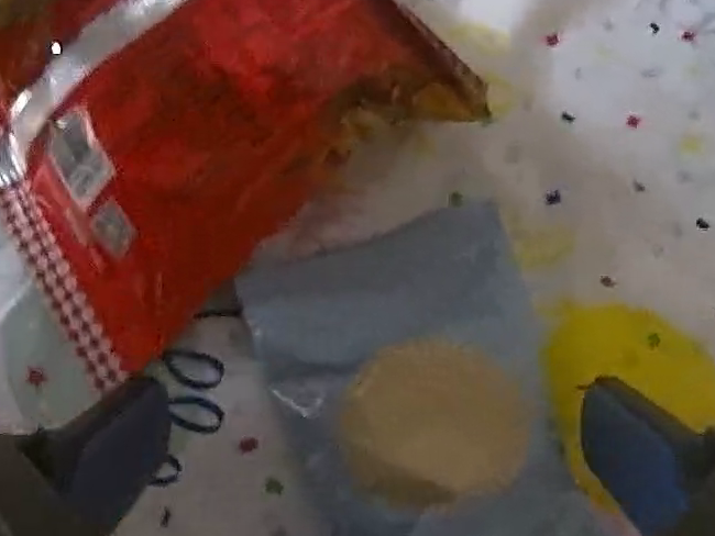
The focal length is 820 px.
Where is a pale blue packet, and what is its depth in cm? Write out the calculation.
Position in the image: (442, 277)
Opposite edges: (300, 459), (543, 386)
Apparent size = sqrt((543 - 300)**2 + (459 - 386)**2) = 254 px
Real size ~ 5.1 cm
Distance from the camera = focal length * real size / apparent size = 820 * 5.1 / 254 = 16.5 cm
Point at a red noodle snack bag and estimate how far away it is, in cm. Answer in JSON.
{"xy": [155, 123], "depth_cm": 16.7}
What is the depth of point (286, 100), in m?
0.16
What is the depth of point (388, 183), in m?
0.19
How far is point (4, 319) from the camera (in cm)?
17.4
